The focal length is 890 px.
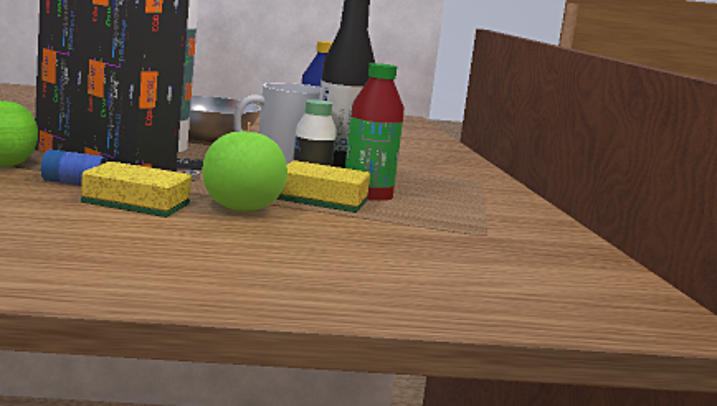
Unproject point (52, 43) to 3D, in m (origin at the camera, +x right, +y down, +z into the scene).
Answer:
(-0.347, -0.181, 0.975)

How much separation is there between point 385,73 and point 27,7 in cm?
81.1

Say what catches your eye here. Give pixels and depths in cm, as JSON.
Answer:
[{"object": "sponge", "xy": [326, 187], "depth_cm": 92.0}, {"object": "bottle", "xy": [316, 134], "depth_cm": 97.6}]

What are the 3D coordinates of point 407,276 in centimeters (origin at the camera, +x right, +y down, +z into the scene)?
(3.9, 6.0, 74.8)

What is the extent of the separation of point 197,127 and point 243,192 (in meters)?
0.353

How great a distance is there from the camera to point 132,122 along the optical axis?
0.892 meters

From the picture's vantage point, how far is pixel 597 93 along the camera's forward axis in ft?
3.809

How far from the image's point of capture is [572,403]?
1179 mm

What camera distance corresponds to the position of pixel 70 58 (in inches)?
37.57

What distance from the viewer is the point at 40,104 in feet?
3.298

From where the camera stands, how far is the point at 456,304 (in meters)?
0.698

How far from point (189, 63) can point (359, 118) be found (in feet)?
0.838

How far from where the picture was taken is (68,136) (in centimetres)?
97.3

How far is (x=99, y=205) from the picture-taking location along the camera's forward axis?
0.833 m

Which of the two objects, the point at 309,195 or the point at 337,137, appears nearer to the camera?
the point at 309,195

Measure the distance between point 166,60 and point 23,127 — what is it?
0.557ft
